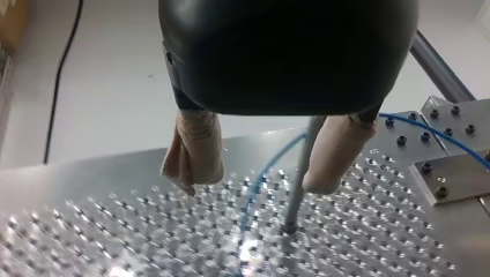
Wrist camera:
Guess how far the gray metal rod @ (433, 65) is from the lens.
It's 53.6 cm away.
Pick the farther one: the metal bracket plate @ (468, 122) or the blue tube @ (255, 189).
Looks like the metal bracket plate.
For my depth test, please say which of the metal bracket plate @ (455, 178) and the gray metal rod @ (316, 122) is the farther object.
The metal bracket plate, it's more distant.
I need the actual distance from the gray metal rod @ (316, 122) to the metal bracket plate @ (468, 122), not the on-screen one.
~30.5 cm
